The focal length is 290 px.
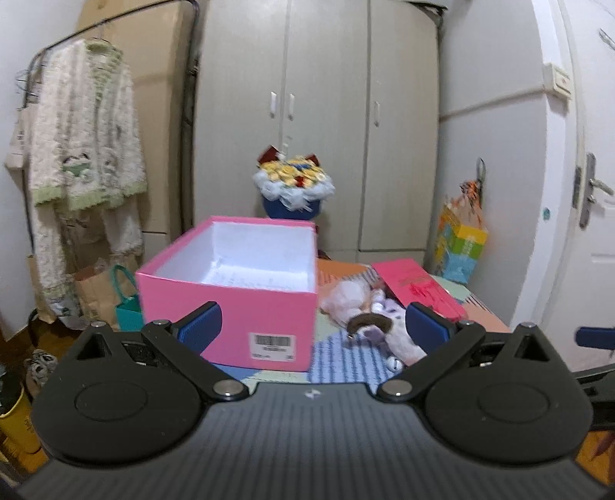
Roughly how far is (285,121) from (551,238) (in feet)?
3.33

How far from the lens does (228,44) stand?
3.070ft

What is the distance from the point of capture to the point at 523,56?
1.804 feet

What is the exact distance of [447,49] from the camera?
1.03 meters

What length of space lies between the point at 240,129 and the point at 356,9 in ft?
2.46

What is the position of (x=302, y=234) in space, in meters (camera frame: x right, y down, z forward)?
(-0.015, -0.005, 0.548)

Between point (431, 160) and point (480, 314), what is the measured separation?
0.91m

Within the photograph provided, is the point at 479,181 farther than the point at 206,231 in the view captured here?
Yes

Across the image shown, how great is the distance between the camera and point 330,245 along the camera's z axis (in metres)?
1.23

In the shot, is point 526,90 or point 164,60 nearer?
point 526,90

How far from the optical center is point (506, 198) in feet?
2.44

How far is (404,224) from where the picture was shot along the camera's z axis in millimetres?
1247

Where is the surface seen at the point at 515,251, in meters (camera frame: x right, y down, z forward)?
(0.607, 0.042, 0.691)

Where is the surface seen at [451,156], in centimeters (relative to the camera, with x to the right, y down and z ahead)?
(61.4, -35.1, 110.6)

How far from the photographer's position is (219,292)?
0.28m

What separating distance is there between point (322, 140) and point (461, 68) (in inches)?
27.68

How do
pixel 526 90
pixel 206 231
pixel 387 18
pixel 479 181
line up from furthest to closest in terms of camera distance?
pixel 387 18
pixel 479 181
pixel 526 90
pixel 206 231

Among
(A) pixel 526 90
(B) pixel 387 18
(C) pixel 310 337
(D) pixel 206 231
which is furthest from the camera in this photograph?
(B) pixel 387 18

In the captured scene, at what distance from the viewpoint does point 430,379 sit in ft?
0.20

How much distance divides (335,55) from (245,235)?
89.7 cm

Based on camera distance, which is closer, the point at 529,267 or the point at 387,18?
the point at 529,267

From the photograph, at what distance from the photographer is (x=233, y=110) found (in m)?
1.02

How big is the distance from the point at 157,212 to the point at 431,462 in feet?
4.51
